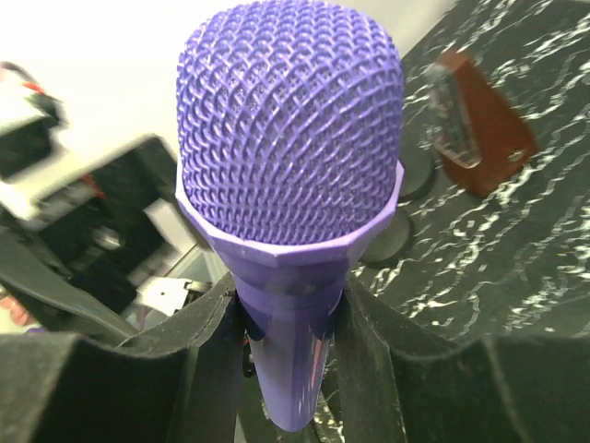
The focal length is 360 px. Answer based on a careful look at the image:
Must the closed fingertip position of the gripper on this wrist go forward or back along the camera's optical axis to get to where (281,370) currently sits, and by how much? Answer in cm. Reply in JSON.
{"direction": "back", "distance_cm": 1.8}

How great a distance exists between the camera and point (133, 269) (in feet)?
0.91

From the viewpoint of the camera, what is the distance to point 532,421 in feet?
0.10

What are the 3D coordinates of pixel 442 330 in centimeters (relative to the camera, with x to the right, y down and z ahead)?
(19.1, 13.8, 46.9)

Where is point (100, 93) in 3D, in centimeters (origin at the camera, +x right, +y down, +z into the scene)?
(-34.8, -23.5, 64.0)

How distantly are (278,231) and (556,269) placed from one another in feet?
1.56

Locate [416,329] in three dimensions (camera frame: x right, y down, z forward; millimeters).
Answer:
(28, 24, 83)

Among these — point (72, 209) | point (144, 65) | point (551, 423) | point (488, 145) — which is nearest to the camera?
point (551, 423)

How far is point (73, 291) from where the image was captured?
0.21 meters

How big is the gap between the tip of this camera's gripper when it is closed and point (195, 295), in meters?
0.46

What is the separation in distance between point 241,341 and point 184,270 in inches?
32.85

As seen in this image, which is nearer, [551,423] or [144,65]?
[551,423]

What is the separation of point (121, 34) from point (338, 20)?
0.68m

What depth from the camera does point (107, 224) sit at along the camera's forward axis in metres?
0.27

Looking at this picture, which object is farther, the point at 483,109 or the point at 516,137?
the point at 516,137

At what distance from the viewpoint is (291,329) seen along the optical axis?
0.334ft

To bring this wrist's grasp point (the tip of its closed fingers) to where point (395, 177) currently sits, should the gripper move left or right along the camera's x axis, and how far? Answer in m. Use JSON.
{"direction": "right", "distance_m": 0.022}

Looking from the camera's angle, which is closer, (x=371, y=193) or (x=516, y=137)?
(x=371, y=193)

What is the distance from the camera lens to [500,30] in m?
0.64

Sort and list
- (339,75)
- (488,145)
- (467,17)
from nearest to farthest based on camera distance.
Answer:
(339,75) < (488,145) < (467,17)

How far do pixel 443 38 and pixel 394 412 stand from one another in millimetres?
822

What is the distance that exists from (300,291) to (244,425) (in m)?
0.60

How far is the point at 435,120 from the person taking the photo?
25.08 inches

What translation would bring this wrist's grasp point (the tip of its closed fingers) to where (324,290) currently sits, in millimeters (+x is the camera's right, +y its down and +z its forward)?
(8, -4, -62)

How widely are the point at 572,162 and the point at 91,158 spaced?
2.601 ft

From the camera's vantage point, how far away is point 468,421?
43mm

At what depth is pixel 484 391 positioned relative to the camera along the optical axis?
39 mm
